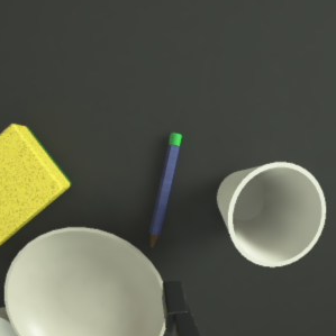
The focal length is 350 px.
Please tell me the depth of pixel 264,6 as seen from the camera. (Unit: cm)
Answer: 31.7 centimeters
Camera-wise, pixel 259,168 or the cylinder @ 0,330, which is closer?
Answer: Pixel 259,168
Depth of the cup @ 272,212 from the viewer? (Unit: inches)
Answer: 11.8 inches
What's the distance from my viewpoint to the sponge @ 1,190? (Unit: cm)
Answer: 27.9 centimeters
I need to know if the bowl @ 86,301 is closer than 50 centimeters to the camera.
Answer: Yes
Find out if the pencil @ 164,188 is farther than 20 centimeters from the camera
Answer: Yes
